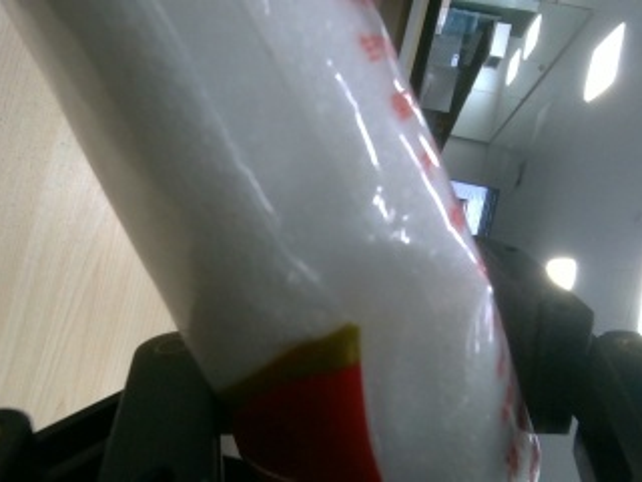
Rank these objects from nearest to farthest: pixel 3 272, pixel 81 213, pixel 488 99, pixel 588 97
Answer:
1. pixel 3 272
2. pixel 81 213
3. pixel 588 97
4. pixel 488 99

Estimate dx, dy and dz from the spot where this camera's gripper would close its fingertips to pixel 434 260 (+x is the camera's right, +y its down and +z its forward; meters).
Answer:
(0.004, -0.004, -0.047)

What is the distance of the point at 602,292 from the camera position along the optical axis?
2.69m

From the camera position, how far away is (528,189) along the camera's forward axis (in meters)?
3.69

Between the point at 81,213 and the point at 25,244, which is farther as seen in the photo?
the point at 81,213

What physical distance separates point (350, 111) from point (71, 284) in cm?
28.0

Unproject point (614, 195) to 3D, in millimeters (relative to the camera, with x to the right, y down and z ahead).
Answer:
(1911, -293, 2750)

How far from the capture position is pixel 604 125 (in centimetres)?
295.4

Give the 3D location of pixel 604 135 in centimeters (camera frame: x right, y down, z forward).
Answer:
(197.0, -73.1, 293.7)

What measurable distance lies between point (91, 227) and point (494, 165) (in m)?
4.01

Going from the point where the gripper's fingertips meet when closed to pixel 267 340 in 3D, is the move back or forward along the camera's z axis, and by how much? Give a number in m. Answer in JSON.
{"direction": "back", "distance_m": 0.048}

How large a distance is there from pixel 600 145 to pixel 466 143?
1.12m

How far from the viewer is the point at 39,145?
23.3 cm

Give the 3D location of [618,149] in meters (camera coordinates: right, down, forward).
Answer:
(1.965, -0.602, 2.786)

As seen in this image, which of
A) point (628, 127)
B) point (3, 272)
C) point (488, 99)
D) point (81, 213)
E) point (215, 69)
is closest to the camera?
point (215, 69)

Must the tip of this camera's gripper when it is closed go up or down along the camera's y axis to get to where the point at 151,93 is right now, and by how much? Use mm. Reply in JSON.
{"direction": "up", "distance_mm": 25}

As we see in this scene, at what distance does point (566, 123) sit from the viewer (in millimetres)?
3385

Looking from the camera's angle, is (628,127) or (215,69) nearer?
(215,69)

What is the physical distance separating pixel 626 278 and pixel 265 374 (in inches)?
121.93

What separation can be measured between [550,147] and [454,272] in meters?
4.00

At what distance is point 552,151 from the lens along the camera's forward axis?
11.468 ft

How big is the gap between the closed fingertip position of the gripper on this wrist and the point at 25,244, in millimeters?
214

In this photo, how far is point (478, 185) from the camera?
388.2 cm

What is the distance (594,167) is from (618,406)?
3526 mm

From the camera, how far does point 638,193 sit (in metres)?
2.57

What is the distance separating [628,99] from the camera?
2.79 m
